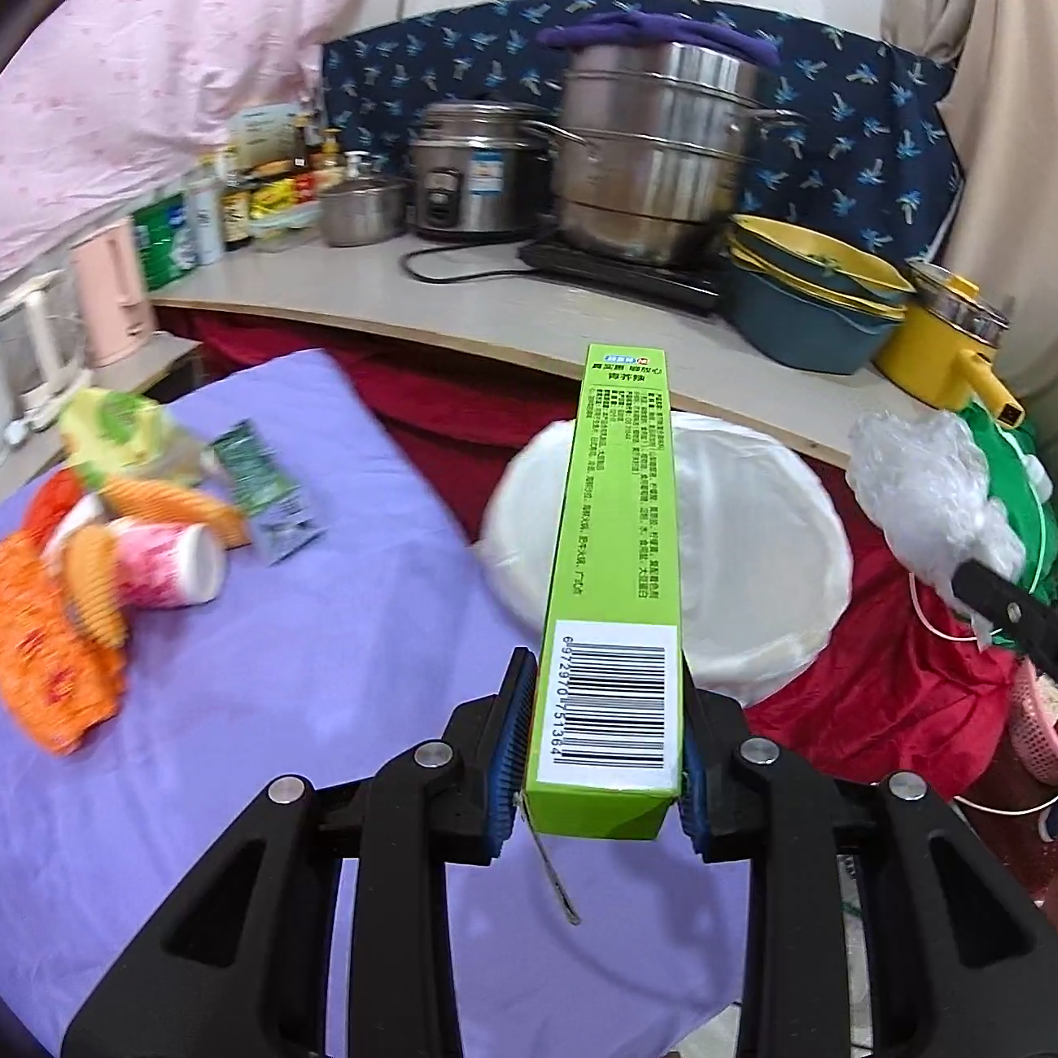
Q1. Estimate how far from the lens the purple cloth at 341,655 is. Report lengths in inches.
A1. 10.3 in

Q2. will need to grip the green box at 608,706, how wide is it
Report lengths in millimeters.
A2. 27 mm

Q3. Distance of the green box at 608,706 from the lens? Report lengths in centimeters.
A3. 8.6 cm

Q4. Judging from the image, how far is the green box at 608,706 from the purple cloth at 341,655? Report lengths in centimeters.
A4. 23.7 cm

